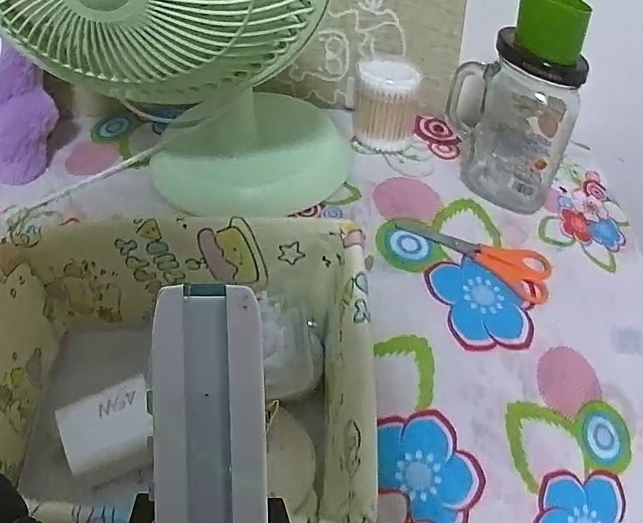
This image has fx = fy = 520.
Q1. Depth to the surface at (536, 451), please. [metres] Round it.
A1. Approximately 0.28 m.

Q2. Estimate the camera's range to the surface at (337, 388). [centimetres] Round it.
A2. The camera is 22 cm from the surface at (337, 388).

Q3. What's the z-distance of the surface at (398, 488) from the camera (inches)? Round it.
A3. It's 10 in away.

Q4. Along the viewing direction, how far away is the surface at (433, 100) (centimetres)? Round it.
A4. Close to 51 cm.

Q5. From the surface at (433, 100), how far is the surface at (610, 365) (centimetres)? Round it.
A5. Just about 31 cm.

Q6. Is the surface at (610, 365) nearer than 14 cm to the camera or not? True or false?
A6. false

